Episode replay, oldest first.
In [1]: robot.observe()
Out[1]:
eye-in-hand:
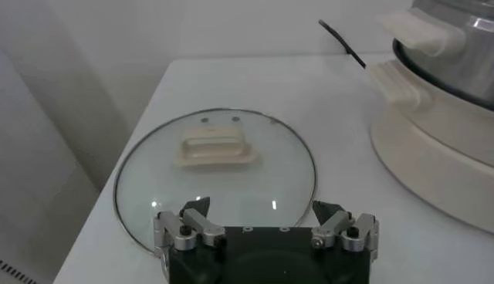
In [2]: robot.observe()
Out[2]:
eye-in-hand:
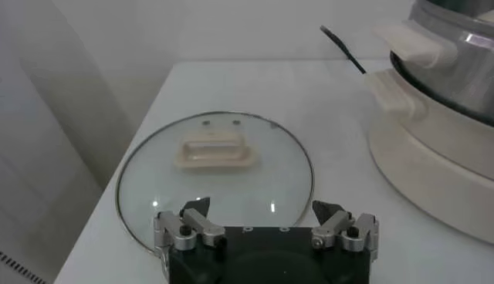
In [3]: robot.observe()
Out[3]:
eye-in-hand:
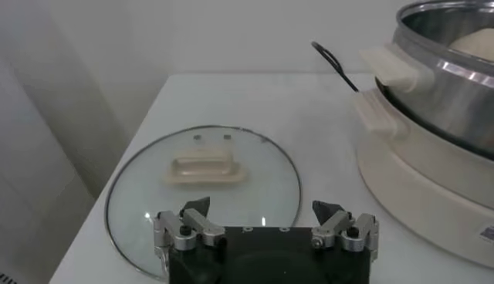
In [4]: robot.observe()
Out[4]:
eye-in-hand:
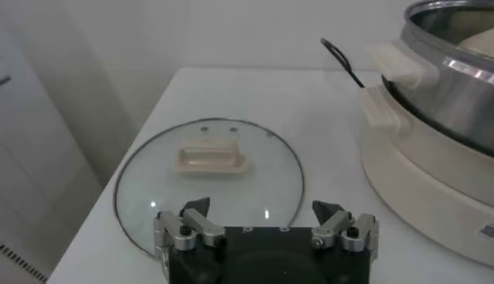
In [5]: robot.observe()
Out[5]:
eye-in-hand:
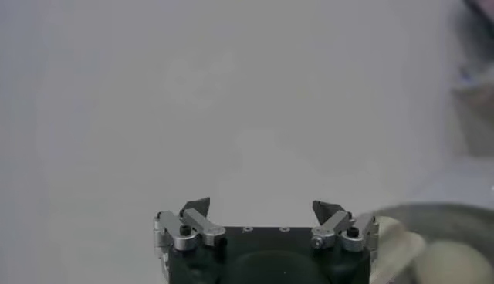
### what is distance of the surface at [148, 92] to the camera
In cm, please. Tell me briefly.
Close to 52.4 cm.

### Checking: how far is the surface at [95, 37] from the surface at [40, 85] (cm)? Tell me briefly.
Somewhere around 13.6 cm.

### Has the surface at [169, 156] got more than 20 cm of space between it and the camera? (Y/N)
Y

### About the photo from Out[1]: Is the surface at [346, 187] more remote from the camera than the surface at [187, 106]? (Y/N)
N

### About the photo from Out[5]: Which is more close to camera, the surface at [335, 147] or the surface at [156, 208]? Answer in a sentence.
The surface at [156, 208] is nearer.

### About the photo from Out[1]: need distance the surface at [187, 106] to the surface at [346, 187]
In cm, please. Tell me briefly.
31.4 cm

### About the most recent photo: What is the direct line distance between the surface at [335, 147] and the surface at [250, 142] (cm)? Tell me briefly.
About 23.2 cm, straight-line.

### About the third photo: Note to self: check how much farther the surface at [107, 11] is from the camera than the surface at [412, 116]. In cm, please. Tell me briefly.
About 30.0 cm further away.

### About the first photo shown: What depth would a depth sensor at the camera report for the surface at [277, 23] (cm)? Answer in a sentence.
I'd say 58.1 cm.

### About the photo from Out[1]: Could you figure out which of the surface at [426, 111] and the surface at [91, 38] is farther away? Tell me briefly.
Looks like the surface at [91, 38].

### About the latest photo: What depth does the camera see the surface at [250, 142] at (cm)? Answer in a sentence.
The camera is 58.4 cm from the surface at [250, 142].

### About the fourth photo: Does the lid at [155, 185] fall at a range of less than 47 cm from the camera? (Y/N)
Y

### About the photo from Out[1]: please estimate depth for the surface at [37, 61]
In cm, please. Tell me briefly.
Roughly 63.2 cm from the viewpoint.

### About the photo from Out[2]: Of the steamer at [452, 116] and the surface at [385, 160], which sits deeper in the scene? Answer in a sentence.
The surface at [385, 160], it's more distant.

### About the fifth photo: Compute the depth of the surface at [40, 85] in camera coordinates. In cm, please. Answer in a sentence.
That's 47.1 cm.

